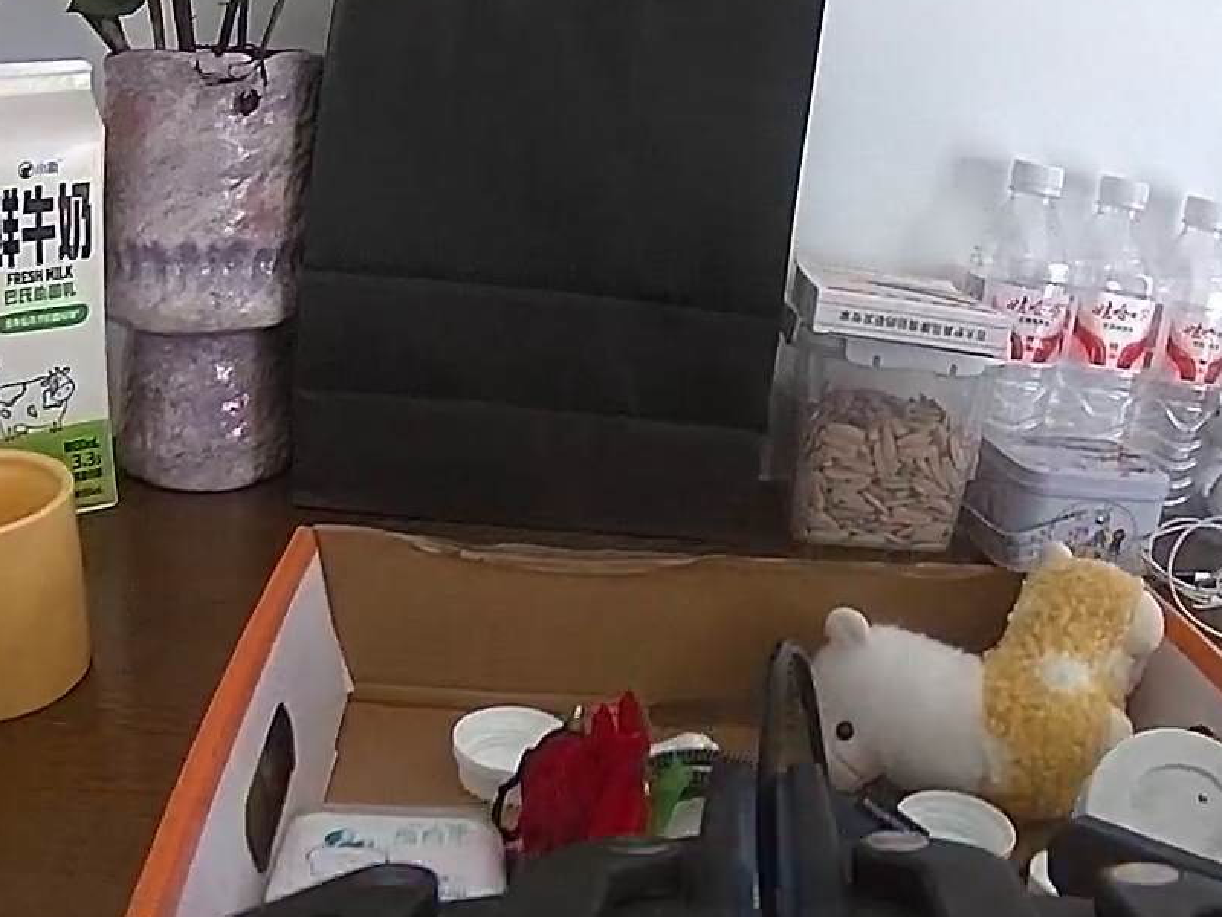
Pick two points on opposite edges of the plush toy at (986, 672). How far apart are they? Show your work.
True span ≈ 11.2 cm
Edge pixels: (823, 643), (1127, 697)
Span in the image = √((1127 - 823)² + (697 - 643)²) = 309 px
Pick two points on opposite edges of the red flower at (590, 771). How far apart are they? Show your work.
True span ≈ 3.2 cm
Edge pixels: (520, 785), (646, 761)
Span in the image = √((646 - 520)² + (785 - 761)²) = 128 px
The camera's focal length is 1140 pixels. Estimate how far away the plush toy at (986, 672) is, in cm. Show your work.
Depth = focal length · true span / span in the image = 1140 · 11.2 / 309 = 41.3 cm
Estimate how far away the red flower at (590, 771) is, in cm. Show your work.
Depth = focal length · true span / span in the image = 1140 · 3.2 / 128 = 28.5 cm
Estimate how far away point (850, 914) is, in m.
0.098
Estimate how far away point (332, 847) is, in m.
0.268
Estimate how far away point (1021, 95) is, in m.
0.676
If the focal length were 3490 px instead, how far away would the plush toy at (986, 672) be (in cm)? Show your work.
Depth = focal length · true span / span in the image = 3490 · 11.2 / 309 = 126.5 cm
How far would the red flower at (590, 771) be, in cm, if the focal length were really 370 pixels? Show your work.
Depth = focal length · true span / span in the image = 370 · 3.2 / 128 = 9.2 cm
